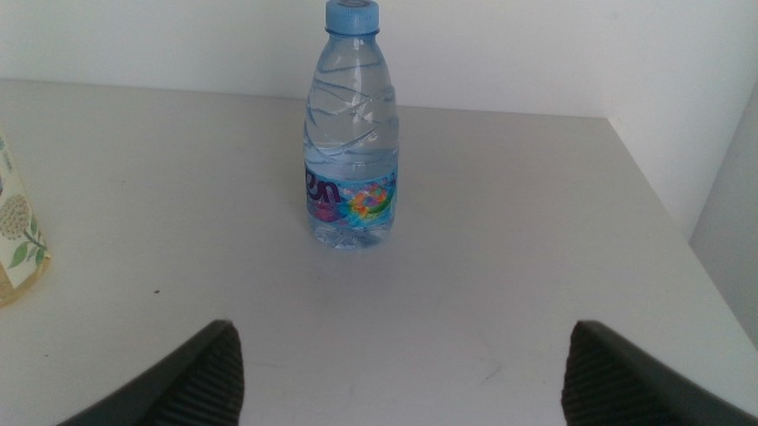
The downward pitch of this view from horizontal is 31°.
